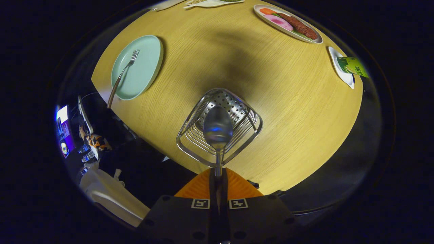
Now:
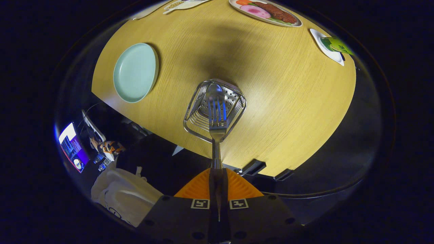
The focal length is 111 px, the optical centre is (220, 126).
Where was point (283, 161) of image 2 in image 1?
[276, 183]
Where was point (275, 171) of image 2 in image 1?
[267, 192]
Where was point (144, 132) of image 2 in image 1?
[133, 133]
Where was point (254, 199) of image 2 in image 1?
on the gripper
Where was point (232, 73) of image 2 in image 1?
[241, 85]
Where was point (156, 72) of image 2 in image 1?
[157, 69]
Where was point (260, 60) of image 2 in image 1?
[275, 76]
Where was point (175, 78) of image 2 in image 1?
[176, 80]
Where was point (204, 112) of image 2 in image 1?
[202, 126]
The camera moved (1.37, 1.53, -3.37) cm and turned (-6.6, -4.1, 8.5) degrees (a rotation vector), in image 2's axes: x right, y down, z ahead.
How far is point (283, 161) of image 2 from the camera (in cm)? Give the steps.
Match in image 1: (276, 183)
Lens distortion: too large to triangulate
Estimated depth: about 32.0 cm
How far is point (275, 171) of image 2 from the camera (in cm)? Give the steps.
Match in image 1: (267, 192)
Lens distortion: too large to triangulate
Estimated depth: about 35.3 cm
